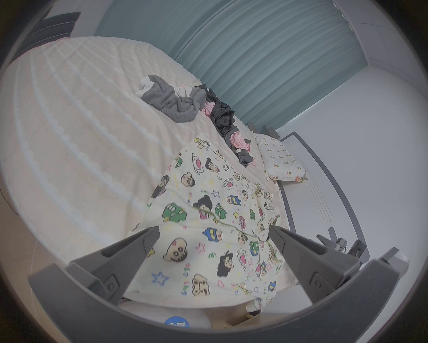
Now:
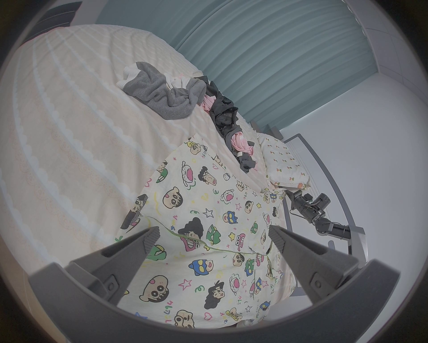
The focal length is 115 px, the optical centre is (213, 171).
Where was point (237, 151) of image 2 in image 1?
[236, 148]
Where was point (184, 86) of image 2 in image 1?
[188, 95]
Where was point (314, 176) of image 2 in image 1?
[311, 171]
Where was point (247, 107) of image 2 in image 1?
[244, 111]
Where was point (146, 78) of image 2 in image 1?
[159, 89]
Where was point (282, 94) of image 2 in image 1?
[276, 95]
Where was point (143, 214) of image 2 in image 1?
[167, 189]
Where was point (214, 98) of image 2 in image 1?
[213, 103]
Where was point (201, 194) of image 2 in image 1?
[208, 179]
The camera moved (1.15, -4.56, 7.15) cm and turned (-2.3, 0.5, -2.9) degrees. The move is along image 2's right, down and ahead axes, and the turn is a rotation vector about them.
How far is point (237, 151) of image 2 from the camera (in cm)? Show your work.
In image 1: (236, 148)
Lens distortion: small
Corrected for the turn = (236, 148) rotated by (2.3, -0.5, 2.9) degrees = (236, 144)
Shift in y = 144 − 151 = -7 px, too small to triangulate
Estimated depth ≈ 50.8 cm
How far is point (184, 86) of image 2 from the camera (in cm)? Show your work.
In image 1: (188, 95)
Lens distortion: too large to triangulate
Estimated depth ≈ 37.0 cm
